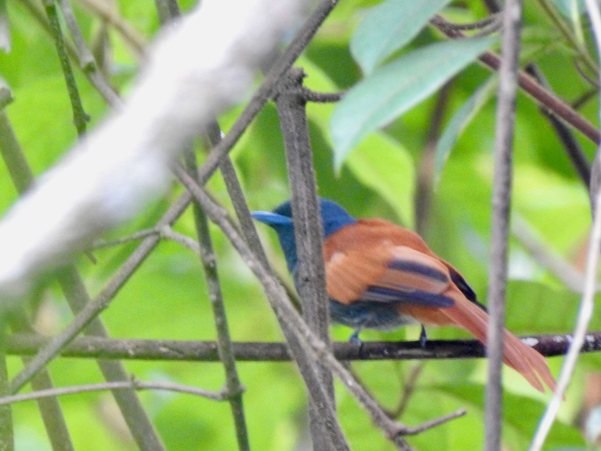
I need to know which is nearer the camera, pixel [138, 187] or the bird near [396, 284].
pixel [138, 187]
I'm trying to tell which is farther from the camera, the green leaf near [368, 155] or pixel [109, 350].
green leaf near [368, 155]
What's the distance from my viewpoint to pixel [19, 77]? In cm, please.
67.9
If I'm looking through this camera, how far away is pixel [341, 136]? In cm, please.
41.9
